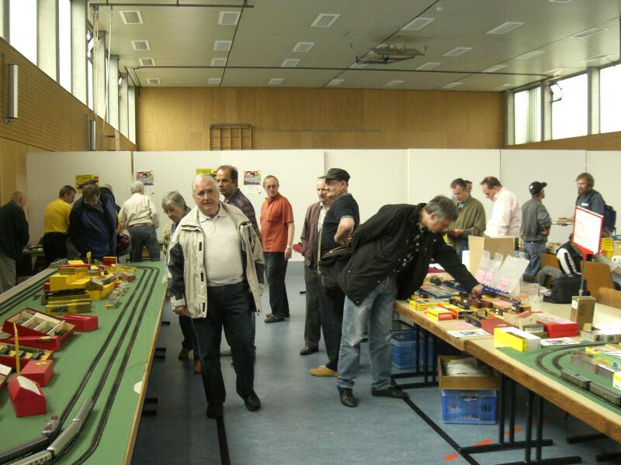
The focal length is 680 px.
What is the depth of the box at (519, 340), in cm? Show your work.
Edge pixels: (493, 334), (540, 345)
True size ≈ 27.6 cm
Size in pixels = √((540 - 493)² + (345 - 334)²) = 48 px
Depth = focal length · true size / size in pixels = 680 · 27.6 / 48 = 391.0 cm
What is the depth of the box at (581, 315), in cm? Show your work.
Edge pixels: (582, 295), (582, 331)
True size ≈ 21.2 cm
Size in pixels = 331 - 295 = 36 px
Depth = focal length · true size / size in pixels = 680 · 21.2 / 36 = 400.4 cm
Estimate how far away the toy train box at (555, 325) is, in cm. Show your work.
Edge pixels: (536, 321), (578, 332)
True size ≈ 25.8 cm
Size in pixels = √((578 - 536)² + (332 - 321)²) = 43 px
Depth = focal length · true size / size in pixels = 680 · 25.8 / 43 = 408.0 cm
